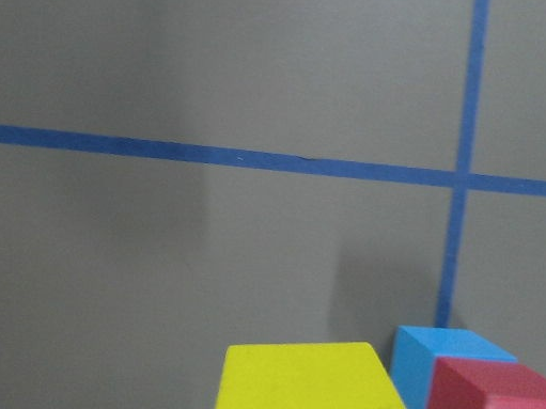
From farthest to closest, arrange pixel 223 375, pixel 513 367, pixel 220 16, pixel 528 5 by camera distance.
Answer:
pixel 528 5, pixel 220 16, pixel 513 367, pixel 223 375

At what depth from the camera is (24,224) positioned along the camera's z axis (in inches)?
10.56

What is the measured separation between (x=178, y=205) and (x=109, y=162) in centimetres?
4.4

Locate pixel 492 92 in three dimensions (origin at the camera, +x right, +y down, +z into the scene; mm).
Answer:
(134, -69, 303)

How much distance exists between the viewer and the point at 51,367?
0.276m

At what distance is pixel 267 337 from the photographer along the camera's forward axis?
293 millimetres

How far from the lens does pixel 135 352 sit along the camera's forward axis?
0.283 metres

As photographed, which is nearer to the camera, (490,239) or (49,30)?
(49,30)

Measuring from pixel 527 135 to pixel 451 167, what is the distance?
5.4cm

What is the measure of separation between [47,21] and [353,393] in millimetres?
240

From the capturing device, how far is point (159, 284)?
282mm

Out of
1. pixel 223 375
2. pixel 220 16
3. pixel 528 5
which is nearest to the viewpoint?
pixel 223 375

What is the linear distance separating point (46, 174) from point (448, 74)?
9.38 inches

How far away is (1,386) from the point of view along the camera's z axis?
0.273m

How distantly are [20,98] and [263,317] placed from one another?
18.0cm

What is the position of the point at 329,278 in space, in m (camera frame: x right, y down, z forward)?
(0.034, 0.044, 0.296)

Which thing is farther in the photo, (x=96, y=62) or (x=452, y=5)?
(x=452, y=5)

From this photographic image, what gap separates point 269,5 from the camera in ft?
0.914

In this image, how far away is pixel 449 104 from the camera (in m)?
0.299

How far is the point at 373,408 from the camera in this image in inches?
5.19

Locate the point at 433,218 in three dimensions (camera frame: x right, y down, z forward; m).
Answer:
(0.098, 0.008, 0.303)

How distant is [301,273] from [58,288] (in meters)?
0.137

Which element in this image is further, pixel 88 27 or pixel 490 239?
pixel 490 239
